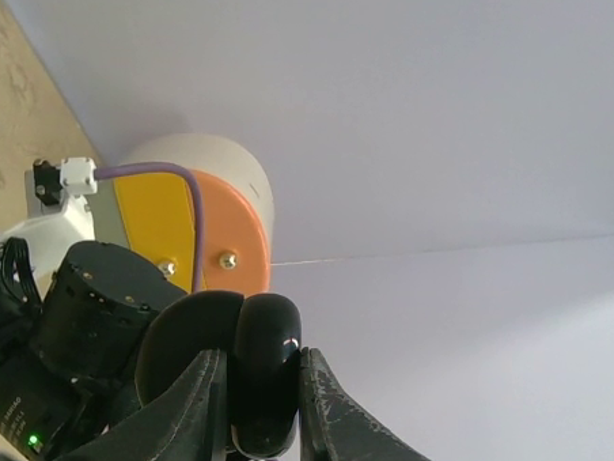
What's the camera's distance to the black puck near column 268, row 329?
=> Around 140 mm.
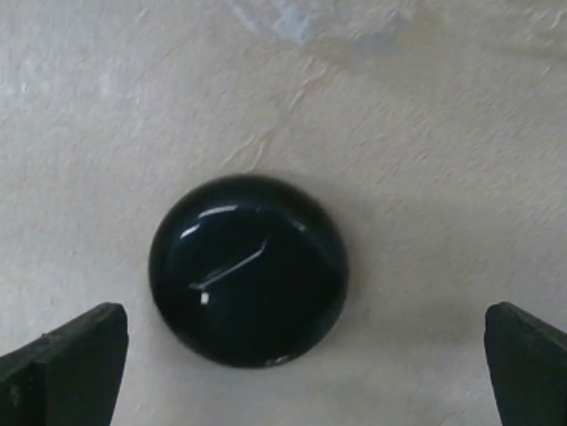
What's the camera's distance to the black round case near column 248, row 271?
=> Around 144 mm.
